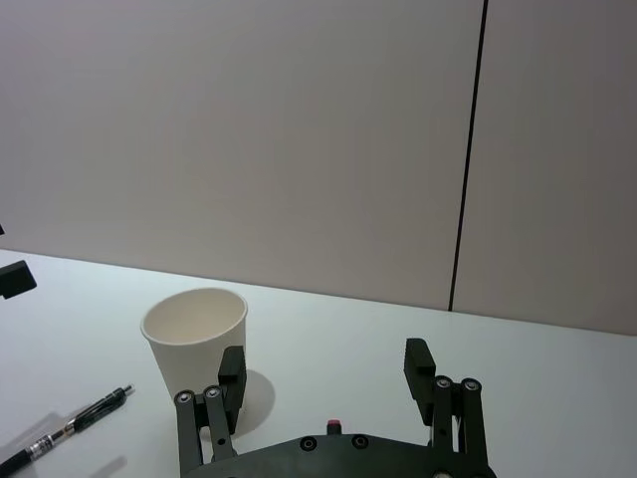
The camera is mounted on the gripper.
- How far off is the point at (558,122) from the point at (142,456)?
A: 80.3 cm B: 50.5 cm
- B: 50.5 cm
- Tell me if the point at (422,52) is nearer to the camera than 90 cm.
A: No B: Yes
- B: Yes
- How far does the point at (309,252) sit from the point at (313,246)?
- 1.2 cm
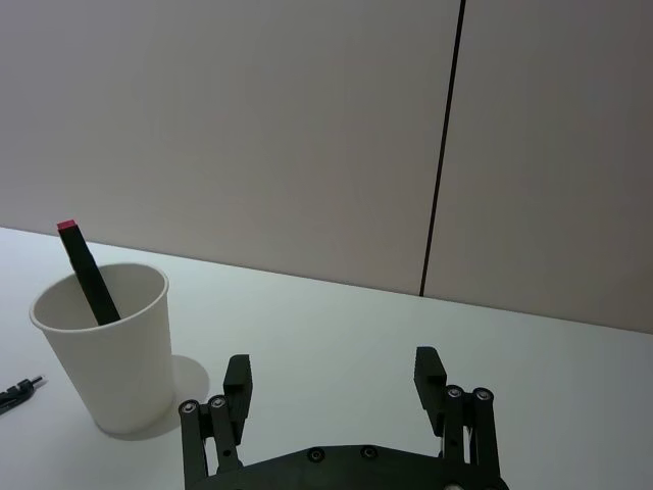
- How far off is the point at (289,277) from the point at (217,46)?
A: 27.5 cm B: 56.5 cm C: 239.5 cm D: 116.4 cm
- A: 27.5 cm
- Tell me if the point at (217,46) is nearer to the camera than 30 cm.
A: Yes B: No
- B: No
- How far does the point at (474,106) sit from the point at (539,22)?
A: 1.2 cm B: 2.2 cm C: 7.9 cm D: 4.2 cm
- C: 7.9 cm
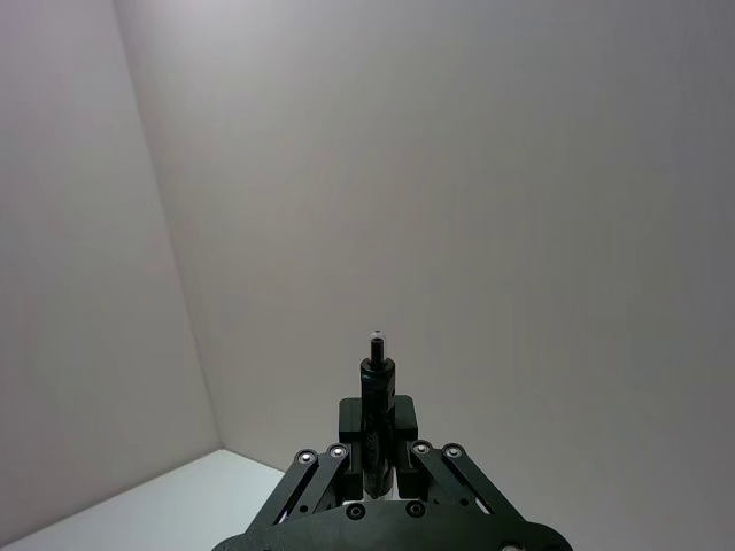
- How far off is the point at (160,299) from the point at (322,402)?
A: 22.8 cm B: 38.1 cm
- B: 38.1 cm
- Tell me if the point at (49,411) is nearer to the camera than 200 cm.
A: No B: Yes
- B: Yes
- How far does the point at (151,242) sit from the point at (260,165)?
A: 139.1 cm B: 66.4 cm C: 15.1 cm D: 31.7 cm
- D: 31.7 cm
